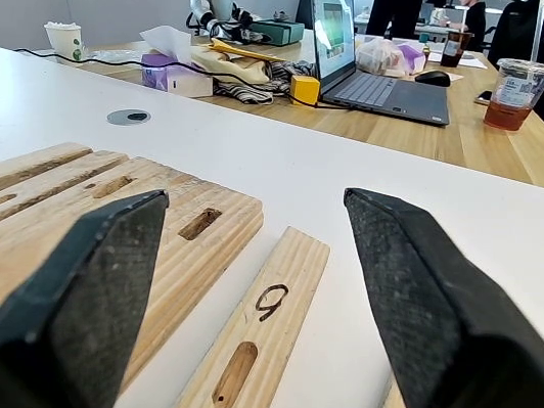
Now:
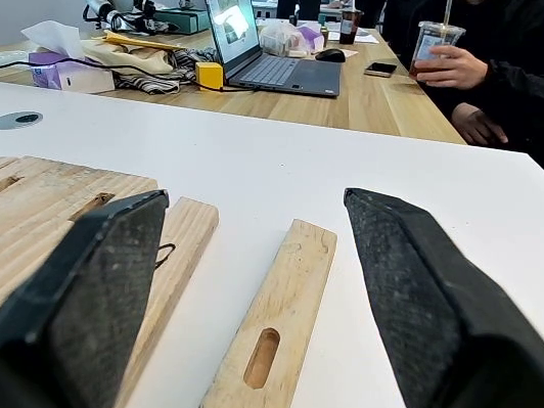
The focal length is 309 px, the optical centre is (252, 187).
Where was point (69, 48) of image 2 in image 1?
[178, 53]
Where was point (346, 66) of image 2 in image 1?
[451, 92]
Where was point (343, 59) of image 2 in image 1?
[447, 83]
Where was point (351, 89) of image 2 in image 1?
[461, 118]
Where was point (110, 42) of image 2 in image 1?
[216, 50]
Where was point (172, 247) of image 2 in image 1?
[281, 285]
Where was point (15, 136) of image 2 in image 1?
[126, 132]
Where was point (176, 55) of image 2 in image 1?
[272, 66]
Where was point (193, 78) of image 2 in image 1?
[287, 90]
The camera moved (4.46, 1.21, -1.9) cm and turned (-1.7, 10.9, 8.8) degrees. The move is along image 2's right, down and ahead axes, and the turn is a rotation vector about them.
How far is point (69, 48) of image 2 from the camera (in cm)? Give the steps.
In image 1: (178, 53)
Lens distortion: small
With the camera's turn undone = (178, 53) rotated by (1.7, -10.9, -8.8) degrees = (88, 50)
Shift in x = 88 - 69 = 19 px
Pixels from centre = 88 - 252 = -164 px
Depth = (focal length × move right - pixels from centre × move ahead) / shift = (309 × 4.46 - (-164) × (-1.9)) / 19 = (1378.14 - 311.6) / 19 = 1066.54 / 19 = 56.1 cm
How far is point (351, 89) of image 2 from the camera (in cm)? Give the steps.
In image 1: (461, 118)
Lens distortion: small
With the camera's turn undone = (461, 118) rotated by (1.7, -10.9, -8.8) degrees = (374, 91)
Shift in x = 374 - 351 = 23 px
Pixels from centre = 374 - 252 = 122 px
Depth = (focal length × move right - pixels from centre × move ahead) / shift = (309 × 4.46 - 122 × (-1.9)) / 23 = (1378.14 - (-231.8)) / 23 = 1609.94 / 23 = 70.0 cm
